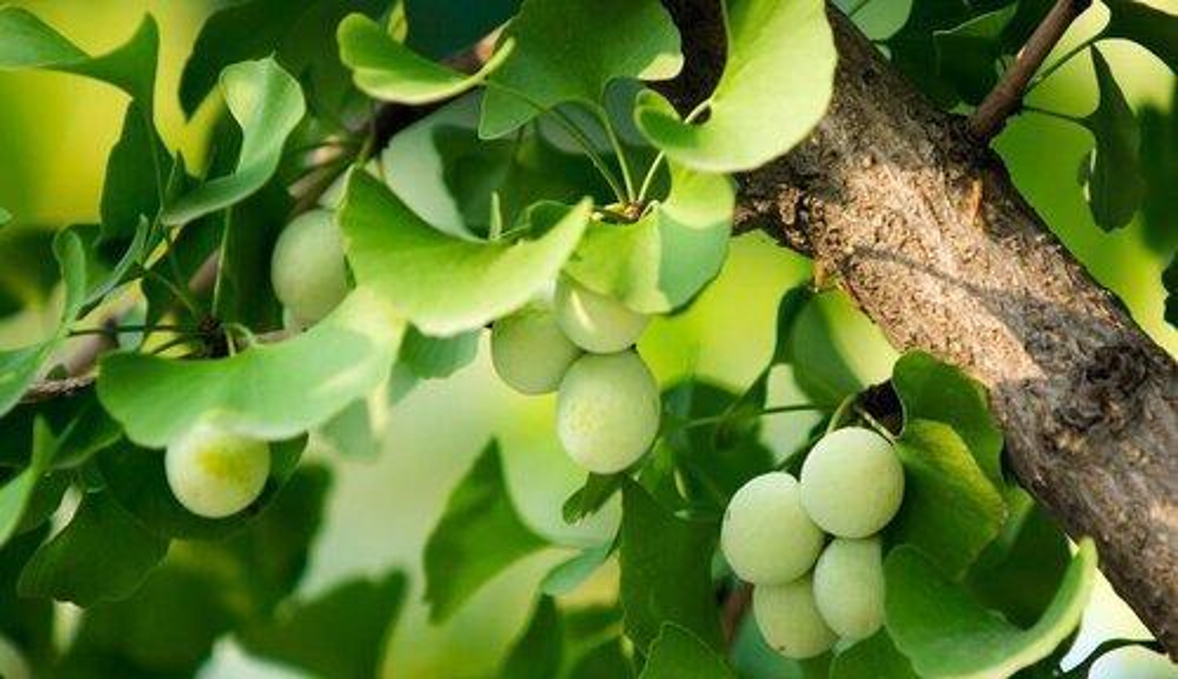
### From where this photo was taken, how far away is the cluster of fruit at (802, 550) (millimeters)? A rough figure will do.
741 mm.

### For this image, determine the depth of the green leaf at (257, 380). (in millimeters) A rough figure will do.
It's roughly 659 mm from the lens.

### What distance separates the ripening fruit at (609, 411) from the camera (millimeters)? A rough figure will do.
Looks like 716 mm.

